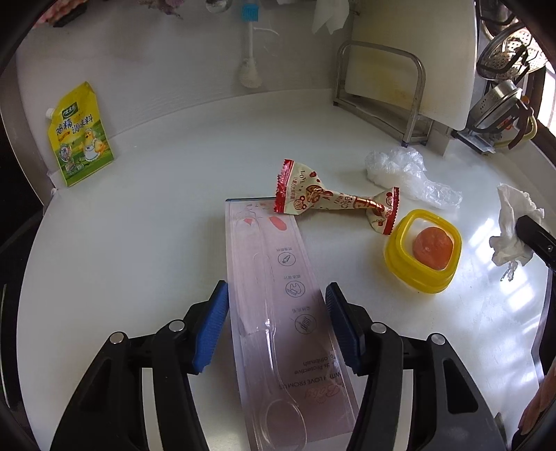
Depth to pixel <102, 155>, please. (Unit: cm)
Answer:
Approx. 27.3cm
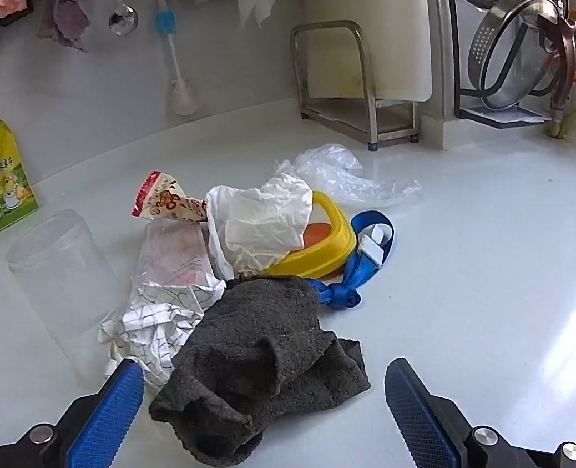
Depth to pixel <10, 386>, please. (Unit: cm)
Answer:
Approx. 17.0cm
